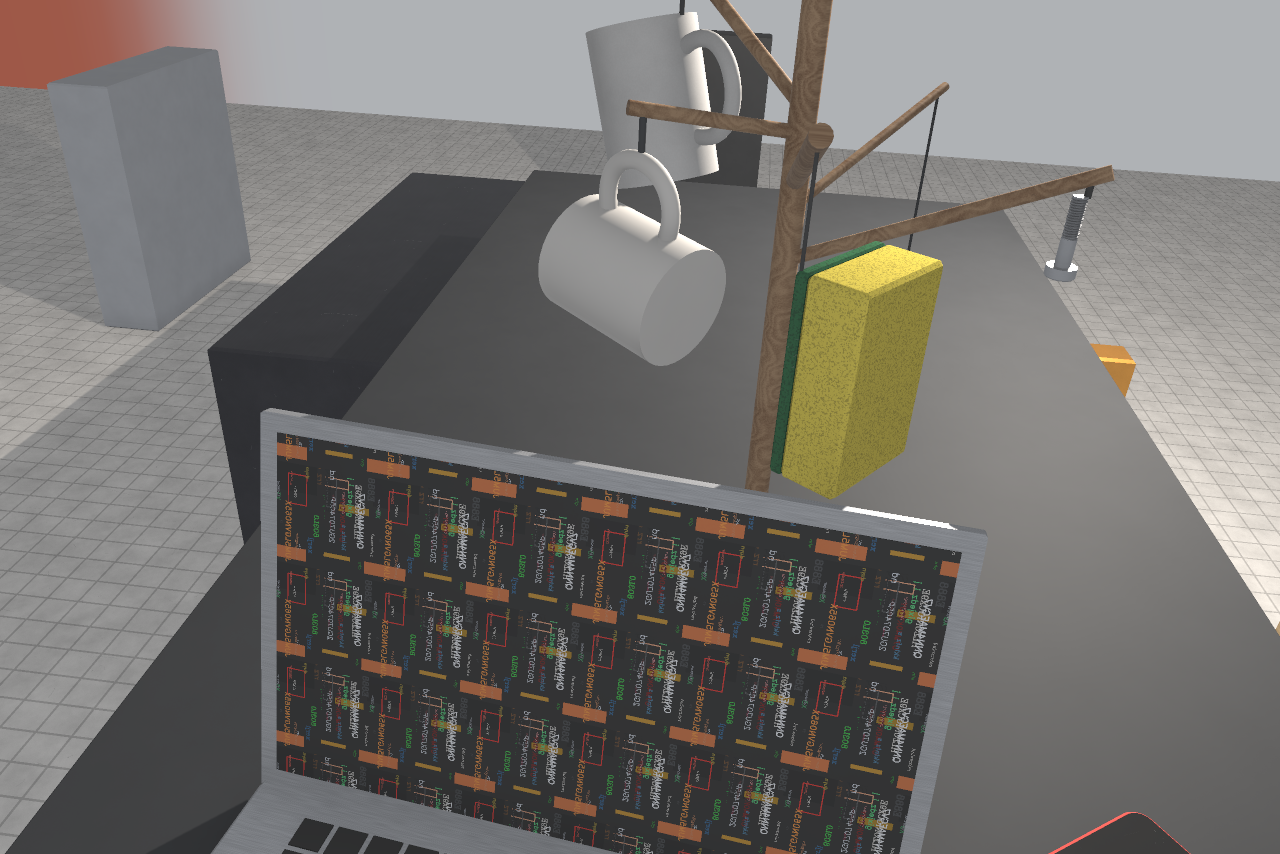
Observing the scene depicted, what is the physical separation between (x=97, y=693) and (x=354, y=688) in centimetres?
118.3

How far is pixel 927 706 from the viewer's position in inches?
17.06

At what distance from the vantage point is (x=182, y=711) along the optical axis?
58.1cm

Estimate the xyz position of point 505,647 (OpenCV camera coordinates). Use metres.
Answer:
(-0.064, 0.105, 0.473)

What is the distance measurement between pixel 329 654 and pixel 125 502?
1591 millimetres

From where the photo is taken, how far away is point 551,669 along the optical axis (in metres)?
0.471

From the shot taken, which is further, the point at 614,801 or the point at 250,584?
the point at 250,584

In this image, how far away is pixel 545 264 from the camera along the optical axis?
54.3 centimetres

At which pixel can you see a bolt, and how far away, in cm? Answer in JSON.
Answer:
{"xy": [1068, 243], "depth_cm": 48.9}

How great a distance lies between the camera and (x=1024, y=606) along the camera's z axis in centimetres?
69.9

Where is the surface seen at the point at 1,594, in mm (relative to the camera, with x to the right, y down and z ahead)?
(-1043, 274, 1630)

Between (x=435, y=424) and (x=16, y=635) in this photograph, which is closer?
(x=435, y=424)

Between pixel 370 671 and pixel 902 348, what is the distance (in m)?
0.300

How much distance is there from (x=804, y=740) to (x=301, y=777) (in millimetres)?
264

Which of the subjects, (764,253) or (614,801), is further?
(764,253)

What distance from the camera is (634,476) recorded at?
17.23 inches

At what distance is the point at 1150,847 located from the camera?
0.520 m

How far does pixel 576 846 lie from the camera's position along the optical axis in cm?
49.3
